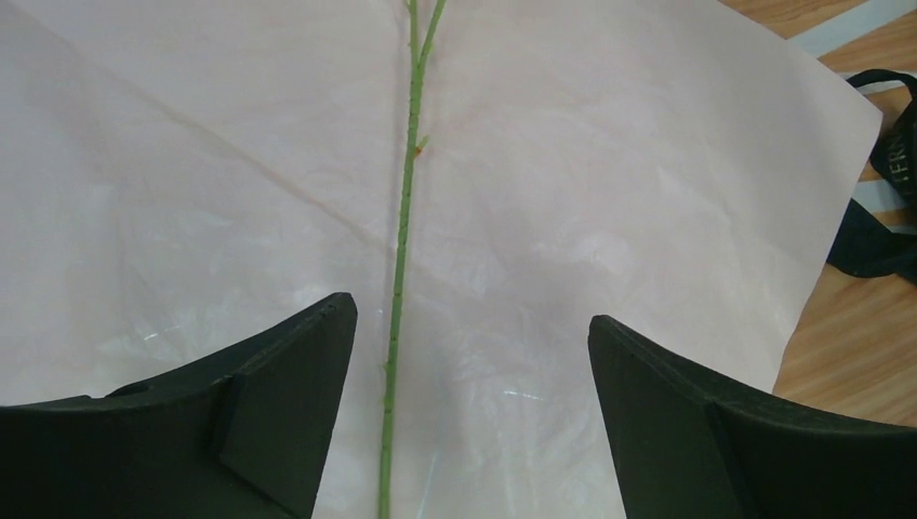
fingertips to the paper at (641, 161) under 4.9 in?
No
How much reach is still needed along the approach axis to get level with the thin green stem at (419, 53)? Reply in plain English.
The remaining forward travel before the fingers are even with the thin green stem at (419, 53) is 9 in.
Is the thin green stem at (419, 53) positioned to the left or right of the gripper in this frame? Reply in plain English.
The side of the gripper that the thin green stem at (419, 53) is on is the left.
